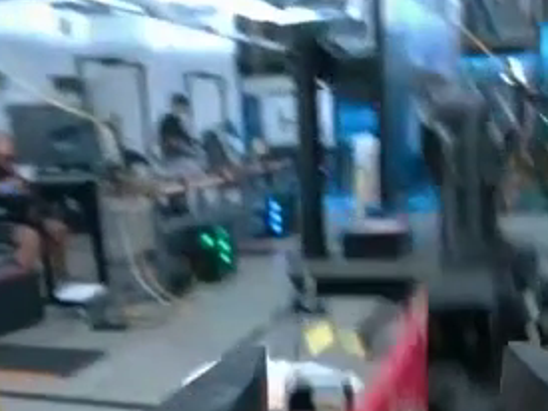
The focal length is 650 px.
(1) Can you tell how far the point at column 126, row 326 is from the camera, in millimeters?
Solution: Somewhere near 4381 millimeters.
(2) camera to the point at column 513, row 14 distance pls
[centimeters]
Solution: Around 477.5 centimeters.
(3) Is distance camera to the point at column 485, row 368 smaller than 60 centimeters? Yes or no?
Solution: Yes.
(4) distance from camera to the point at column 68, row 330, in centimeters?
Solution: Looks like 436.4 centimeters.
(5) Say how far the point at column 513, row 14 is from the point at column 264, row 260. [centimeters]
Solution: Somewhere around 287.5 centimeters.
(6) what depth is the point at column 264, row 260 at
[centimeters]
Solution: I'd say 584.8 centimeters.
